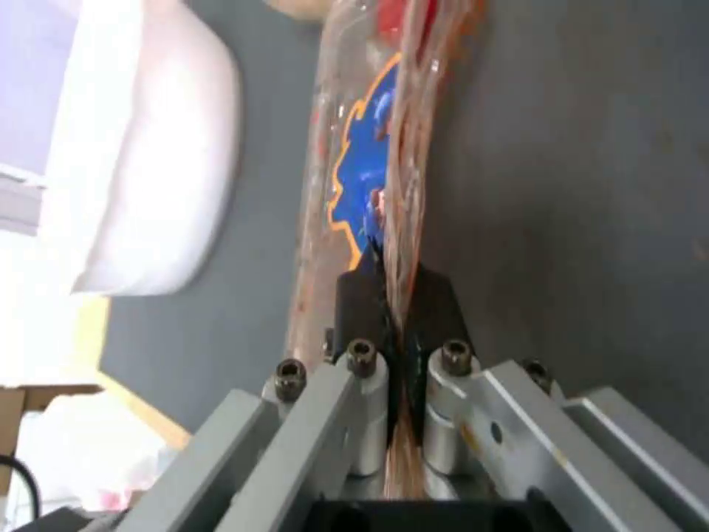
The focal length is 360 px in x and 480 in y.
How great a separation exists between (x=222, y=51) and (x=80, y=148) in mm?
176

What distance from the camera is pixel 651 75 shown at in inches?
4.76

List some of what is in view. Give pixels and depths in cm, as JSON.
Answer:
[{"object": "tray", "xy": [175, 159], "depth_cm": 24.1}]

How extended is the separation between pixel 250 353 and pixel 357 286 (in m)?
0.153

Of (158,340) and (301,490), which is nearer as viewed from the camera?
(301,490)

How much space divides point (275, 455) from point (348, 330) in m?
0.041

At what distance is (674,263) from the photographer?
4.38 inches

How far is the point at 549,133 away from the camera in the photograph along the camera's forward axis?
5.51 inches

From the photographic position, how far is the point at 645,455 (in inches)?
2.50

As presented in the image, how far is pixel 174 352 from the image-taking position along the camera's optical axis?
1.038 feet

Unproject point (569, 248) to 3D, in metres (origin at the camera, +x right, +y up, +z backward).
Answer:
(0.078, 0.005, -0.131)

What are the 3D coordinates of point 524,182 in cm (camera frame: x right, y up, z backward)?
(6.8, 2.6, -14.4)

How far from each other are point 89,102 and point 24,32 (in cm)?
81.9

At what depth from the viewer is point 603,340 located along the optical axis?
120 millimetres

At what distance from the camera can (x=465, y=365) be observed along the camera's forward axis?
3.59 inches

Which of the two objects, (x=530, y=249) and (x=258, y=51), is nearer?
(x=530, y=249)

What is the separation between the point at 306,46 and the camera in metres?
0.245

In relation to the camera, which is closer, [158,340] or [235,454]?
[235,454]
